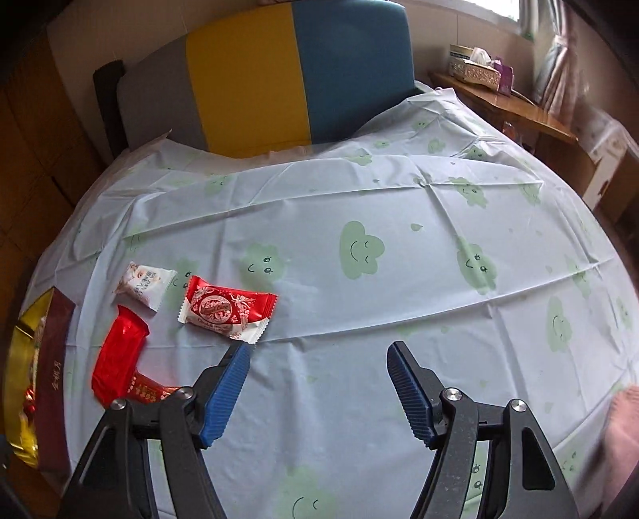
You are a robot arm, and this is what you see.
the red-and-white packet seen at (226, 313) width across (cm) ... 4
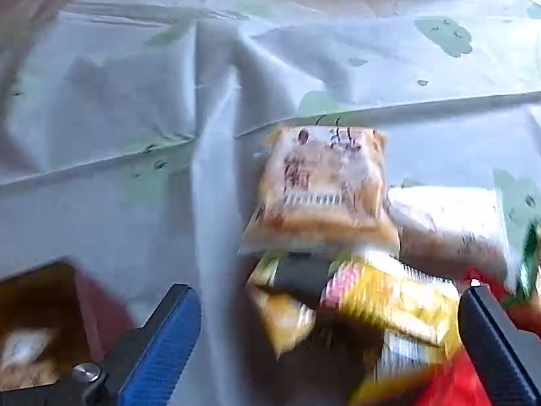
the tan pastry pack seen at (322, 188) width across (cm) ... 6
